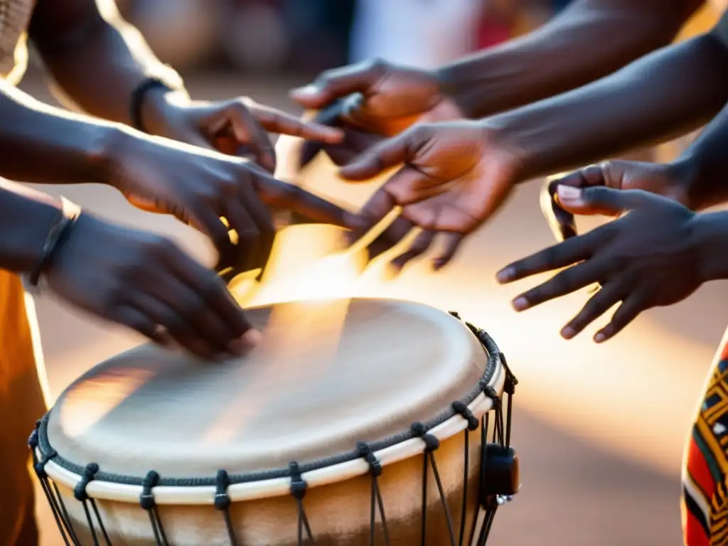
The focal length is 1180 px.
Prompt: Depth to the drum rim near (305, 468), please. I need it in centimeters. A rough figure will do. Number only.
Response: 78

Prompt: Depth to the drum head near (269, 390), please. I need it in centimeters. A rough figure will do. Number only.
Response: 85

Prompt: Depth to the beaded bracelet near (55, 237), please. I need it in centimeters. A rough figure will do. Number only.
Response: 82

Prompt: Depth to pixel (185, 433), please. I need it in centimeters. A rough figure will do. Number only.
Response: 81

Prompt: Depth to pixel (89, 30), please. I need it in centimeters. A rough figure will do. Number only.
Response: 116

Prompt: Depth to pixel (217, 438), please. I need it in centimeters. A rough figure will do. Number only.
Response: 80

Prompt: What's the camera depth reading for pixel (5, 97), in centimeters? A rough figure will do. Number only.
Response: 91

Prompt: The drum rim near (305, 468) to the beaded bracelet near (55, 237), how far, in centimeters? A rough figure will do. Number only.
Response: 23

